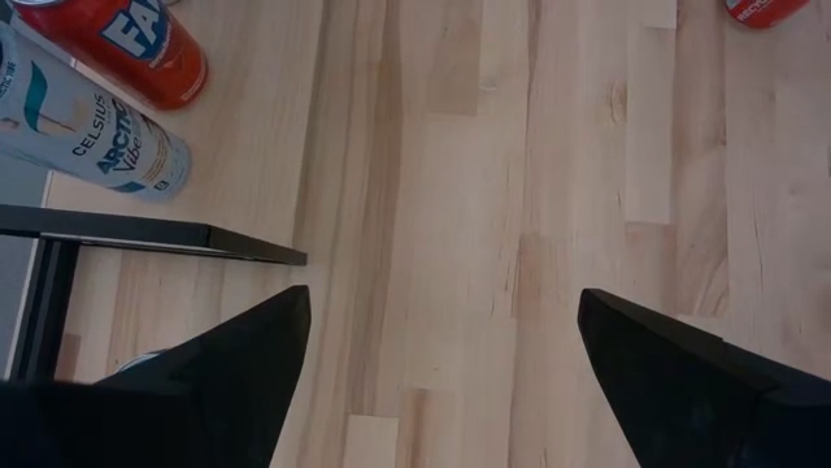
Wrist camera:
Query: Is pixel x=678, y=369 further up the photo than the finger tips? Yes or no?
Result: No.
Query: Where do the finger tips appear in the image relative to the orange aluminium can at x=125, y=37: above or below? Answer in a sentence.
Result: The finger tips appear below the orange aluminium can at x=125, y=37 in the image.
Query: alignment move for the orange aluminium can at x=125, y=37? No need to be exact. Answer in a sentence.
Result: 189 millimetres left and 84 millimetres up should do it.
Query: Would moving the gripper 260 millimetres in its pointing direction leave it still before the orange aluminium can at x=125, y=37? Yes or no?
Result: no
